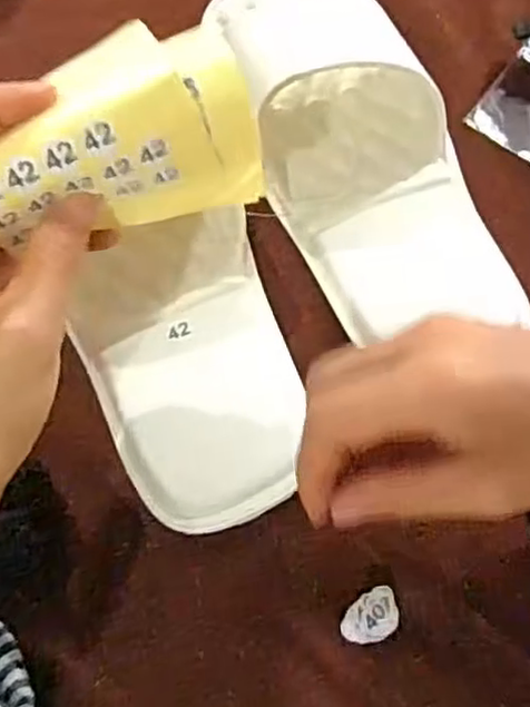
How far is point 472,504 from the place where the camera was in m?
0.251

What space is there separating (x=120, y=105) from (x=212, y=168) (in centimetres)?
4.6

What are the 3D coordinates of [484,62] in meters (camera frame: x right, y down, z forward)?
(0.121, -0.161, 0.398)

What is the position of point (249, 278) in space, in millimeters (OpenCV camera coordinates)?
(-7, -37, 365)

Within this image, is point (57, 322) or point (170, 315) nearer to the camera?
point (57, 322)

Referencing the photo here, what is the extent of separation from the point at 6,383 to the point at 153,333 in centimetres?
10.8

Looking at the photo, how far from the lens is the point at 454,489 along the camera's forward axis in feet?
0.823

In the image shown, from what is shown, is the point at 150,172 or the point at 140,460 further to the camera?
the point at 140,460

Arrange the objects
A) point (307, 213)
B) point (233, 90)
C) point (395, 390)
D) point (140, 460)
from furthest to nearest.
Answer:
1. point (307, 213)
2. point (140, 460)
3. point (233, 90)
4. point (395, 390)

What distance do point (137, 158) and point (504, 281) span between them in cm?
18.0

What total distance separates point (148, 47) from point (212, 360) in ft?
0.456

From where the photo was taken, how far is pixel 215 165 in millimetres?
284

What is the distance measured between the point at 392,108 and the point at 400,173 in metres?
0.037

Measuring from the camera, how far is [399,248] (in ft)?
1.149

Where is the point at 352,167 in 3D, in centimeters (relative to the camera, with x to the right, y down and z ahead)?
(4.5, -9.5, 37.5)

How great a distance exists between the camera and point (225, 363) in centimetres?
34.8

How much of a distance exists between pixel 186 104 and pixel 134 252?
0.394ft

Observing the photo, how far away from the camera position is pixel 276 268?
37.6 centimetres

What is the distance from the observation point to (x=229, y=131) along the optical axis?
0.275 metres

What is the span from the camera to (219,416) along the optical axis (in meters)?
0.338

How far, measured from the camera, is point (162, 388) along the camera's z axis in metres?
0.342

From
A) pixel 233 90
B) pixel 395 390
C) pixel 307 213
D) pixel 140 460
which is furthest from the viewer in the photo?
pixel 307 213
